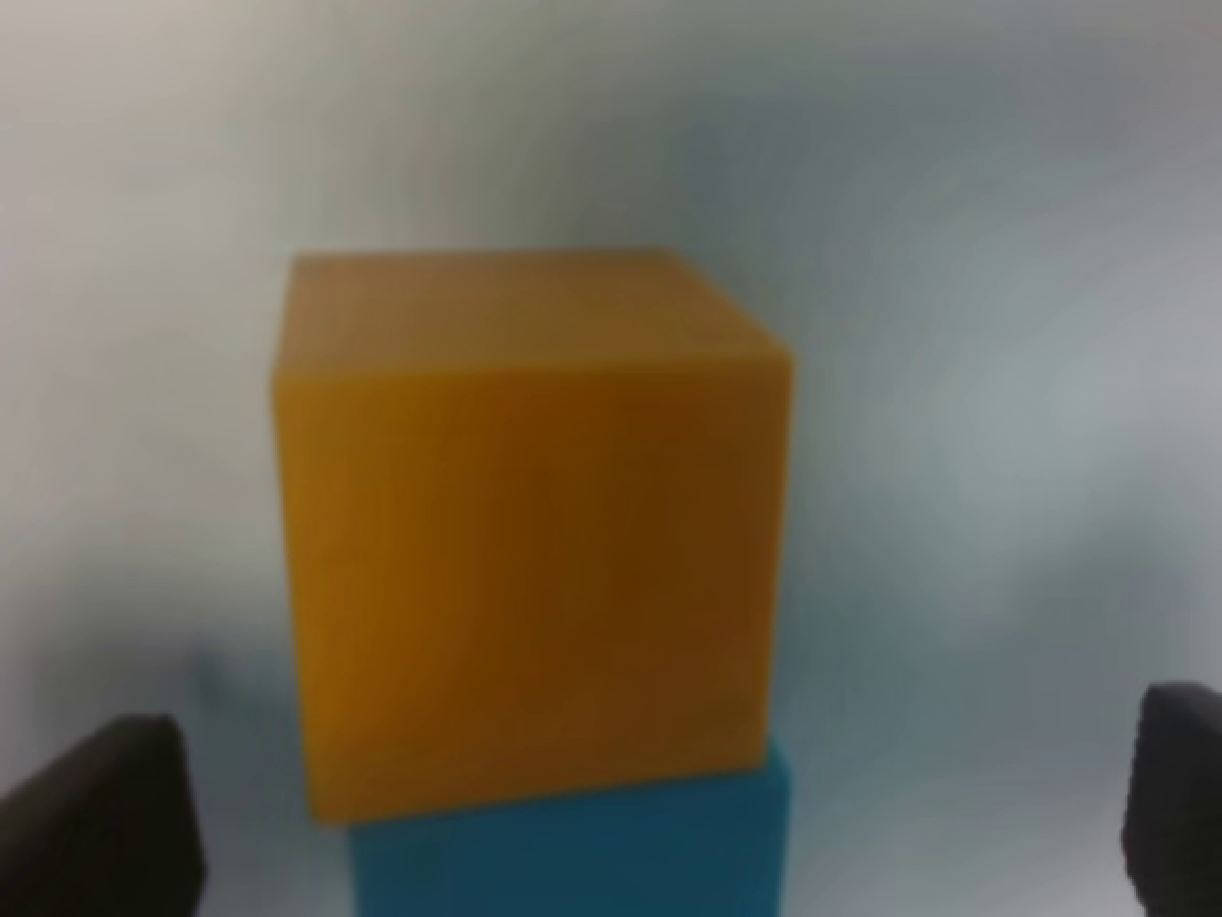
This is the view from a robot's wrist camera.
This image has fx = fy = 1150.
Operator: Do you know how wide the orange block at (531, 444) is, in centimeters?
Robot: 4.3 cm.
Operator: I'd like the distance from the camera to the orange block at (531, 444). [centimeters]
Robot: 9.4 cm.
